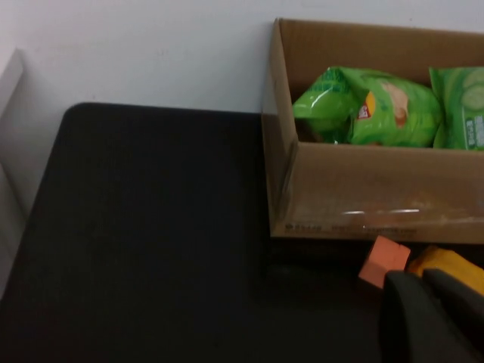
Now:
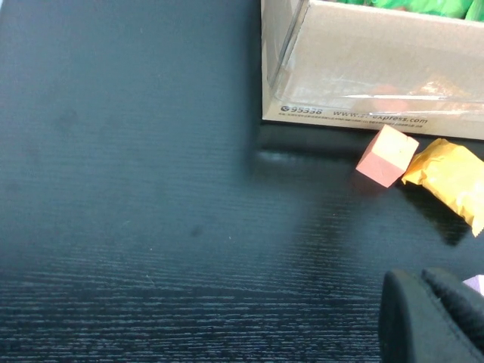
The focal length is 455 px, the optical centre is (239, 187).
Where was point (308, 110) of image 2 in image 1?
[309, 227]
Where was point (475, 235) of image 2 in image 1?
hidden
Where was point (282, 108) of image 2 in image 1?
[286, 226]
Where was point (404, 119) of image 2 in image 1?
[395, 230]
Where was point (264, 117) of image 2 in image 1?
[271, 235]
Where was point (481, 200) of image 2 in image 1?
hidden
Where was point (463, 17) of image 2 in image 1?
[431, 145]
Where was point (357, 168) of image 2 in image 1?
[359, 275]
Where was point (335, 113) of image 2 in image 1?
[333, 228]
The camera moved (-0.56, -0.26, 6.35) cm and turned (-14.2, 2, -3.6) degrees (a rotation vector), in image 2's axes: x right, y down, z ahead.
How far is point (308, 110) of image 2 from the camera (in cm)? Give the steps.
In image 1: (309, 227)
Lens distortion: small
Corrected for the turn = (309, 227) rotated by (14.2, -2, 3.6) degrees = (294, 118)
Disparity in x = 294 - 308 = -14 px
Pixels from centre = 294 - 239 = 55 px
Depth = (focal length · move right - pixels from centre · move ahead) / disparity = (455 · (-0.56) - 55 · 6.35) / (-14) = (-254.8 - 349.25) / (-14) = -604.05 / (-14) = 43.1 cm
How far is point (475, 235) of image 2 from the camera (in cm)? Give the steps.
In image 1: hidden, so can't triangulate
Depth ≈ 42.4 cm
